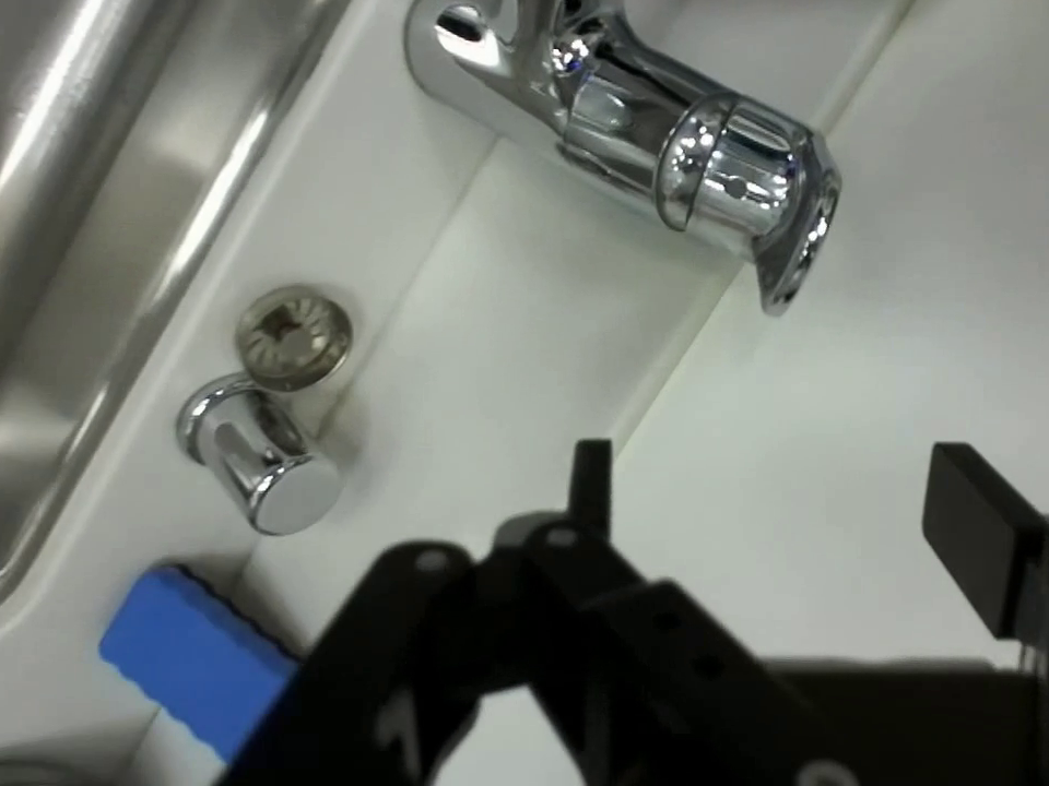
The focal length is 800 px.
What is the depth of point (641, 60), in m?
0.285
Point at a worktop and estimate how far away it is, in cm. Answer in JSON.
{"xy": [381, 191], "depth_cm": 38.0}
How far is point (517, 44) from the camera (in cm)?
30.1
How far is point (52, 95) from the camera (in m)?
0.370
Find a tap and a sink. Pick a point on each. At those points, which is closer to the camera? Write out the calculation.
Tap: pixel (732, 164), depth ≈ 26.4 cm
Sink: pixel (81, 273), depth ≈ 38.6 cm
Depths: 26.4 < 38.6
Closer to the camera: tap
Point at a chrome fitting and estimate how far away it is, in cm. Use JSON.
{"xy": [261, 460], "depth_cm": 35.3}
